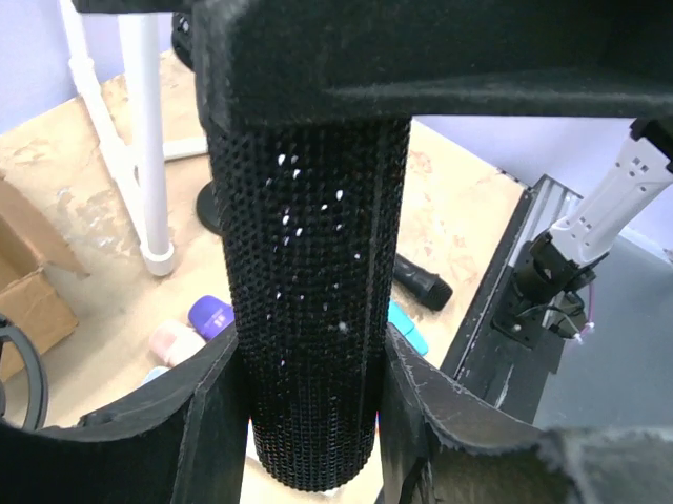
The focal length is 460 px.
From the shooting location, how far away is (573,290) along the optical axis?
621 millimetres

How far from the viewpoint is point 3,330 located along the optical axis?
0.658 feet

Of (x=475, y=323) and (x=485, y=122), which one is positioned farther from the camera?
(x=485, y=122)

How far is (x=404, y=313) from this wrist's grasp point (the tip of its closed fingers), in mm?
479

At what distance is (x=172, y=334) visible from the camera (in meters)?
0.503

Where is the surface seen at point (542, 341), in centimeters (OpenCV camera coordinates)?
(30.3, 13.3, 66.3)

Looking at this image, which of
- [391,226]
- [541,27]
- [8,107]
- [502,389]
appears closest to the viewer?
[541,27]

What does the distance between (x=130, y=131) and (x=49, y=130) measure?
0.368ft

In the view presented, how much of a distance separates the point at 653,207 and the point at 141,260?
2.851ft

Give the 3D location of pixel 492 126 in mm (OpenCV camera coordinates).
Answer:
(303, -244, 876)

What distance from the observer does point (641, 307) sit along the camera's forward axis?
0.757 m

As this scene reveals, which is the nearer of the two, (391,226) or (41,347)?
(391,226)

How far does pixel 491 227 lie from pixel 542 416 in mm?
324

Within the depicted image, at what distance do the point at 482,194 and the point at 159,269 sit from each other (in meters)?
0.569

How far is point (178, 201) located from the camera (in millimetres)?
661

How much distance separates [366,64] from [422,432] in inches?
2.09

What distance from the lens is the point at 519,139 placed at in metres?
0.868

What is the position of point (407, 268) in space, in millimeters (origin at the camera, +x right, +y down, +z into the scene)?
(101, 23, 643)

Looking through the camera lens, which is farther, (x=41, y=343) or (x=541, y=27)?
(x=41, y=343)

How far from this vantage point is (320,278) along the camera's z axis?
90 millimetres

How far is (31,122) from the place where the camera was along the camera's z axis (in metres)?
0.678

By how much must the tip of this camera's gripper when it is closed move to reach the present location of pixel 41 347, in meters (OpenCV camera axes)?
(-0.264, 0.062, 0.266)

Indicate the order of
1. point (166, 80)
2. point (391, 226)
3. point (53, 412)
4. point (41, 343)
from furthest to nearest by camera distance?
1. point (166, 80)
2. point (53, 412)
3. point (41, 343)
4. point (391, 226)

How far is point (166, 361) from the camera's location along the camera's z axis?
500 mm

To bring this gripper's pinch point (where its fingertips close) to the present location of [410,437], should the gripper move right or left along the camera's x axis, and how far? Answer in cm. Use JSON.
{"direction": "right", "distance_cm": 1.8}

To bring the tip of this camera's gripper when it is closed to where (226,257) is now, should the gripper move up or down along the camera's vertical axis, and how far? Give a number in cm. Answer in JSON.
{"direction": "up", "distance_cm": 2.4}

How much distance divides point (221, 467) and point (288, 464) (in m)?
0.038
